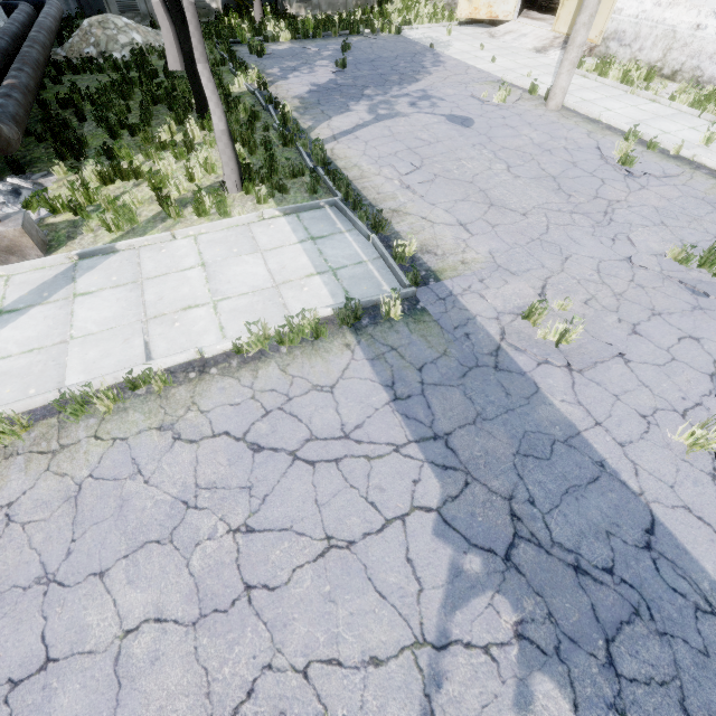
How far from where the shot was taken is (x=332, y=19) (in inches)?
713

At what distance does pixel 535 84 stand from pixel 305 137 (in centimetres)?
855

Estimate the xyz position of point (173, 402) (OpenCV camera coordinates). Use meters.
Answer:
(-2.30, 0.55, 4.47)

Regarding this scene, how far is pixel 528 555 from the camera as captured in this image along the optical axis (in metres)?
3.45

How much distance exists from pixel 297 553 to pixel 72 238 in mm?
7013

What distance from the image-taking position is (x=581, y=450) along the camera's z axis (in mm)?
4129

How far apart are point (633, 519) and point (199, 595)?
14.1 feet

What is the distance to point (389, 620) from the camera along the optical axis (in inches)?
123

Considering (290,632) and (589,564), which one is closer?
(290,632)

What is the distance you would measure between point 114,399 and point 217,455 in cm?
155

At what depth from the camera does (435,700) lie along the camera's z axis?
110 inches

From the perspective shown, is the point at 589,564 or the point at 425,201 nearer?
the point at 589,564

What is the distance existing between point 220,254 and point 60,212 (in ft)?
12.3

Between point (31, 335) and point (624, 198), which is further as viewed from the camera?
point (624, 198)

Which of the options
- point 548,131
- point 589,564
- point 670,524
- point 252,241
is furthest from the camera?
point 548,131

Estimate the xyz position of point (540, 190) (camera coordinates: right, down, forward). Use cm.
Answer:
(408, -373, 798)

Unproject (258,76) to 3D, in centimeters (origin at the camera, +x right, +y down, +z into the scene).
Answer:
(-350, -994, 1265)

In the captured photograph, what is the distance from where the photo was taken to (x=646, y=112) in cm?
1120

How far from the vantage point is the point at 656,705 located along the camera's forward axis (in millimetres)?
2805

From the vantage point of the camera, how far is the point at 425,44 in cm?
1662

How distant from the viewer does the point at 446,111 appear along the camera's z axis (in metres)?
11.1

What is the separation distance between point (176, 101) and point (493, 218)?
10.0 metres

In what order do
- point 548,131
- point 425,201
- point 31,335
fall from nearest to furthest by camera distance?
1. point 31,335
2. point 425,201
3. point 548,131
